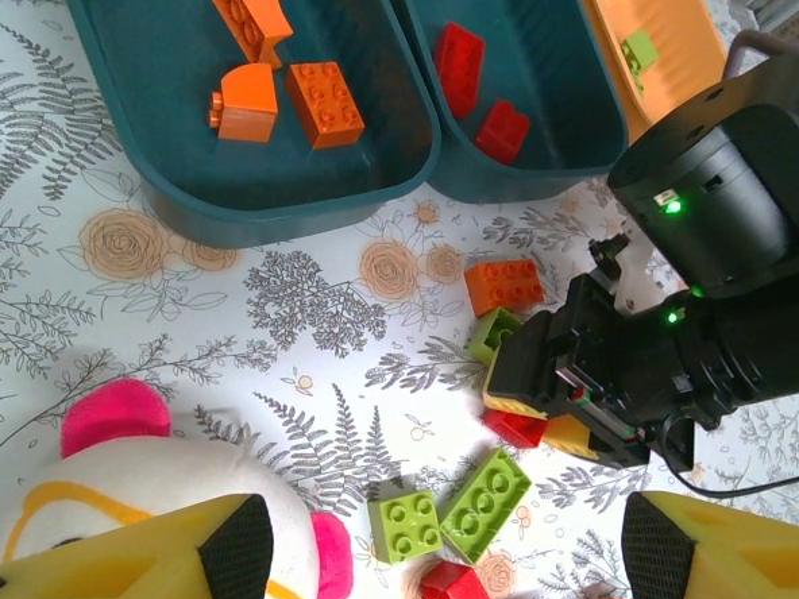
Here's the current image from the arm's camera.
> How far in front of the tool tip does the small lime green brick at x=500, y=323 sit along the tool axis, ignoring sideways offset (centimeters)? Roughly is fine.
about 25 cm
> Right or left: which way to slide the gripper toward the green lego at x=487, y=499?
right
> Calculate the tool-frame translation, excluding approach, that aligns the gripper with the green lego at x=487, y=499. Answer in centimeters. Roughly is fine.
right by 3 cm, down by 16 cm
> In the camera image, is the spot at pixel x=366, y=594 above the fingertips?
no
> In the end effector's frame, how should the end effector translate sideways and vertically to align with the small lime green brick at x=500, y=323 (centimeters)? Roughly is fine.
right by 4 cm, down by 8 cm
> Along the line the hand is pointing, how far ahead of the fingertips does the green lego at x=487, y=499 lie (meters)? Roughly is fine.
about 0.17 m
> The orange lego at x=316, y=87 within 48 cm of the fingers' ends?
yes
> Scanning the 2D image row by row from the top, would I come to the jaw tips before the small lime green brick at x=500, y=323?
no
